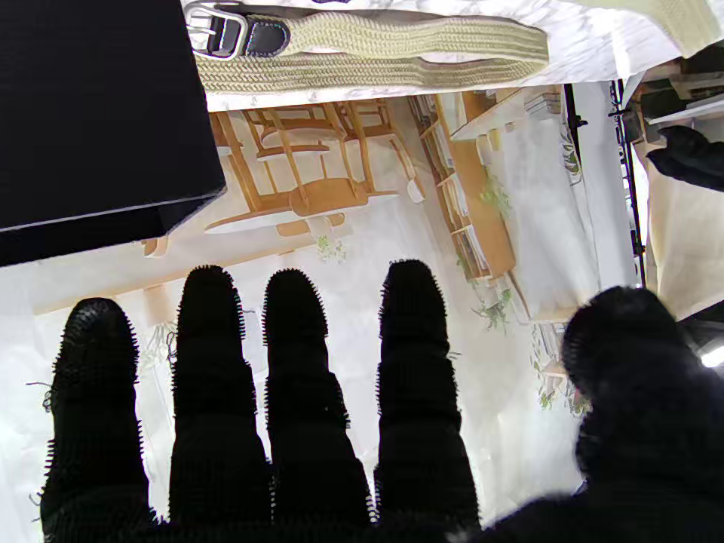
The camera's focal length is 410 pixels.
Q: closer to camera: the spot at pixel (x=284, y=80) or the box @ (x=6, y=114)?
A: box @ (x=6, y=114)
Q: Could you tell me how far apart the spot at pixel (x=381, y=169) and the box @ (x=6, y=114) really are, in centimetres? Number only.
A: 75.8
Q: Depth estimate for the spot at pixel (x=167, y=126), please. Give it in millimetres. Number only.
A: 127
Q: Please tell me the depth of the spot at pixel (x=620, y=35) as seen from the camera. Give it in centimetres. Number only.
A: 58.3
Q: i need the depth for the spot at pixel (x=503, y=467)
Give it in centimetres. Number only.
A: 94.3
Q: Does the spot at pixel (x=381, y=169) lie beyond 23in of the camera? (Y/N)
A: Y.
